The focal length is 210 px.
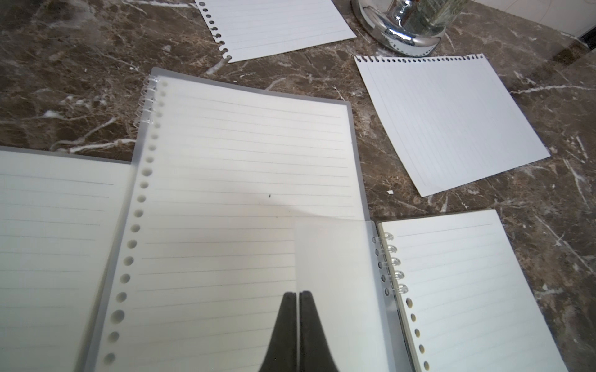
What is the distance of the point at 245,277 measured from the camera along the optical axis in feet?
0.478

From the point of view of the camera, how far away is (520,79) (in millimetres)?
343

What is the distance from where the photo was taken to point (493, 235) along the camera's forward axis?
21.4cm

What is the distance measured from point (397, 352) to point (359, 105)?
21.6 centimetres

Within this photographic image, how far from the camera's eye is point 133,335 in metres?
0.122

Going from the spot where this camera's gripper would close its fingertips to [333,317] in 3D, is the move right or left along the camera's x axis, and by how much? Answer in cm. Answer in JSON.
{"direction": "right", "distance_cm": 2.7}

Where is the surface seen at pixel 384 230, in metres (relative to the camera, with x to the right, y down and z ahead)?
(0.078, 0.037, 0.183)

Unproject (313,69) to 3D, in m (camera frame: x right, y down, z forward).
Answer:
(0.020, -0.123, 0.238)

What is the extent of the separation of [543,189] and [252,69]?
1.237 ft

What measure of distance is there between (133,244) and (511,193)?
37.8cm

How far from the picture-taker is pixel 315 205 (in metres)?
0.177

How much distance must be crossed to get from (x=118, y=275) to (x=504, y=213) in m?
0.358

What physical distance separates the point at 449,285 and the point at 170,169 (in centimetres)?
24.9

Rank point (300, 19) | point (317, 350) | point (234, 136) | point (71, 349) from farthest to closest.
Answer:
1. point (300, 19)
2. point (234, 136)
3. point (71, 349)
4. point (317, 350)

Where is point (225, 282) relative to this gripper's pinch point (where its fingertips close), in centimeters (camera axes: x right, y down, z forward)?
(-4.8, 1.2, 4.7)

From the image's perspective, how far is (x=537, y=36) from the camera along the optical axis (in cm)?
41.9

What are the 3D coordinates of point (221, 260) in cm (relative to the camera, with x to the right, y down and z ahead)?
(-5.2, 4.9, 14.6)

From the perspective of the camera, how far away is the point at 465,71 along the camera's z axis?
312 mm

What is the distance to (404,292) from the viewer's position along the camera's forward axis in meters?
0.169

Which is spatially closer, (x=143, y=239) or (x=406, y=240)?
(x=143, y=239)

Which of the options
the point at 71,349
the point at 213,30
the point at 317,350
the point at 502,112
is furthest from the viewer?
the point at 502,112

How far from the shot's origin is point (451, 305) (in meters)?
0.176

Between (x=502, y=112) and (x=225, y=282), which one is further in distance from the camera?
(x=502, y=112)

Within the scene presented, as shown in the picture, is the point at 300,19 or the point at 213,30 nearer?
the point at 213,30

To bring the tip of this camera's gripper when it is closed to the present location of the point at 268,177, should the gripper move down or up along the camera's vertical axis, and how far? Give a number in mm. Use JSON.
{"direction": "up", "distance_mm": 56}

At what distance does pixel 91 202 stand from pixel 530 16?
81.9 centimetres

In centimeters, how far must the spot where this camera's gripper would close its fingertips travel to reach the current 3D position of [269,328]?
6.1
